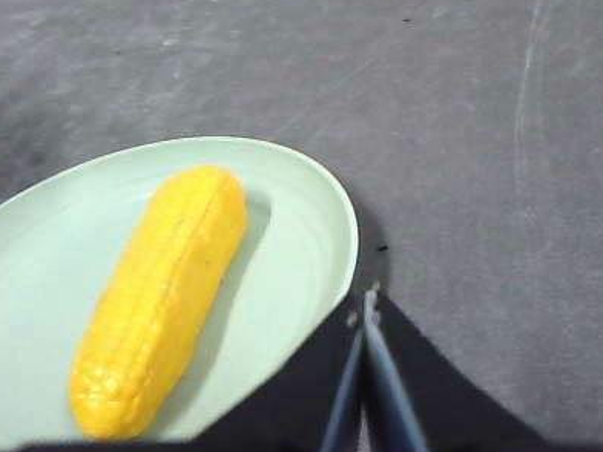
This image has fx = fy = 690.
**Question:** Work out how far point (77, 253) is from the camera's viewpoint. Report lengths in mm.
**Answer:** It's 354 mm away.

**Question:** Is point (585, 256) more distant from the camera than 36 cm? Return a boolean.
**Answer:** false

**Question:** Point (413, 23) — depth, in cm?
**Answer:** The camera is 49 cm from point (413, 23).

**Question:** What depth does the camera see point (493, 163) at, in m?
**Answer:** 0.34 m from the camera.

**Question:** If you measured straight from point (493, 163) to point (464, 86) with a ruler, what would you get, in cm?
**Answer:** About 8 cm apart.

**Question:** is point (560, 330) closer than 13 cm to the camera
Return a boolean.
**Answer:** false

